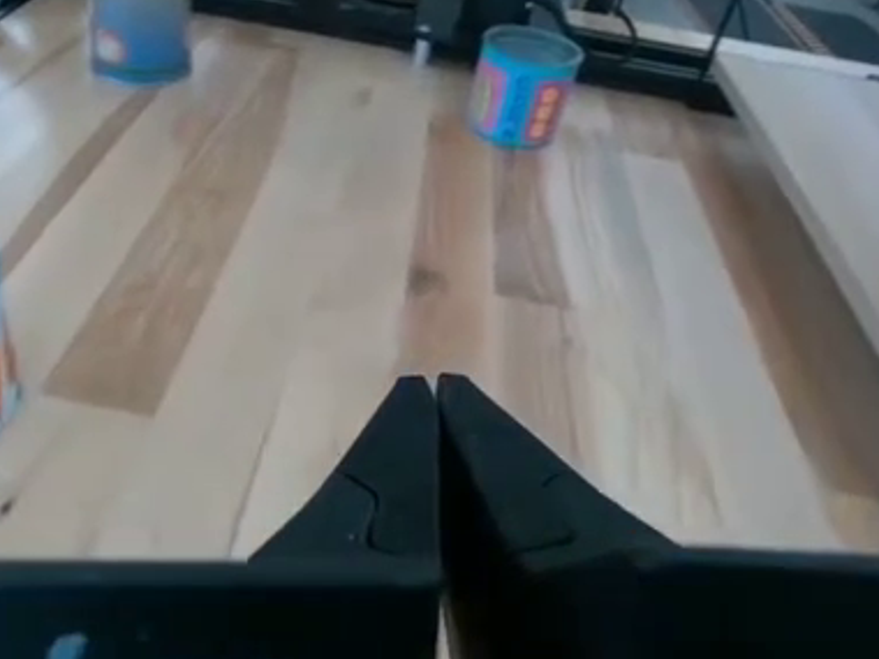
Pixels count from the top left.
**Question:** i wonder if the small blue can near x=528, y=58 is wider than 1.2 inches
Reply YES or NO.
**Answer:** YES

